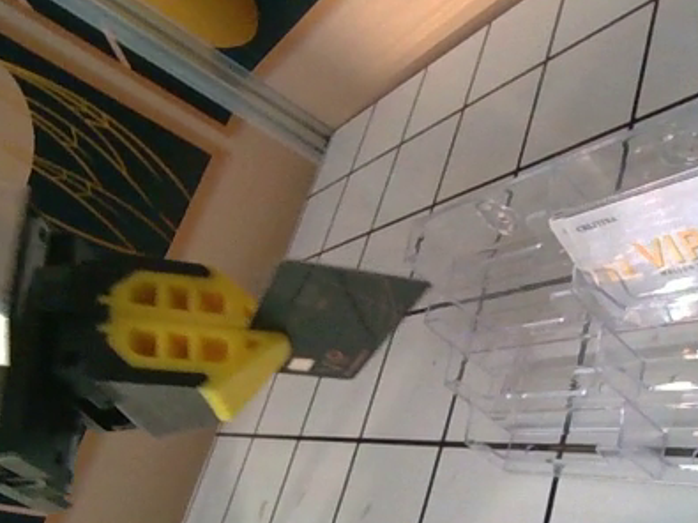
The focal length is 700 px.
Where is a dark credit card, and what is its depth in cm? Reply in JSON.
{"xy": [336, 317], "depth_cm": 25.4}
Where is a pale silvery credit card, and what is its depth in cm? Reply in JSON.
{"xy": [693, 255], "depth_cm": 23.8}
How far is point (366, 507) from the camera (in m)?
0.462
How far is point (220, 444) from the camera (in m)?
0.729
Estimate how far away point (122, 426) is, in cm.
27.1
